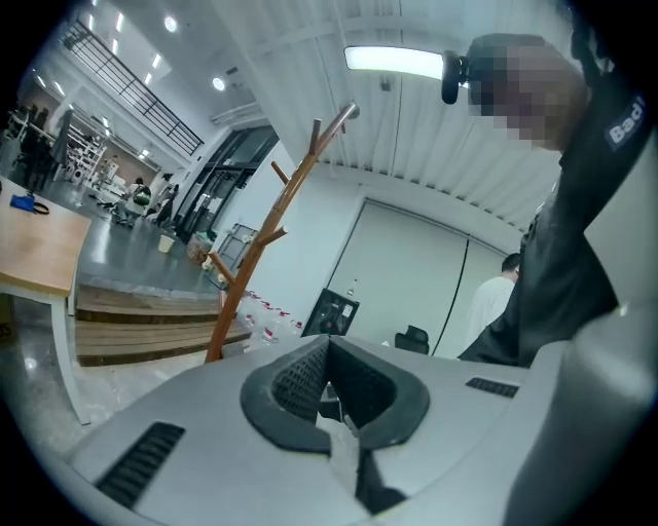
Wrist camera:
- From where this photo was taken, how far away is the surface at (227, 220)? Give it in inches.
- ~101.2in
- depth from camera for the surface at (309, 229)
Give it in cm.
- ~227.6cm
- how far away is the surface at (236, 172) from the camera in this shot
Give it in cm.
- ~334.5cm
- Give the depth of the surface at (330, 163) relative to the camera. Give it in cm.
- ~226.6cm
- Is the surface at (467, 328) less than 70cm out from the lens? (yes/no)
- no
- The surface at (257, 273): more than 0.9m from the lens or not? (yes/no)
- yes
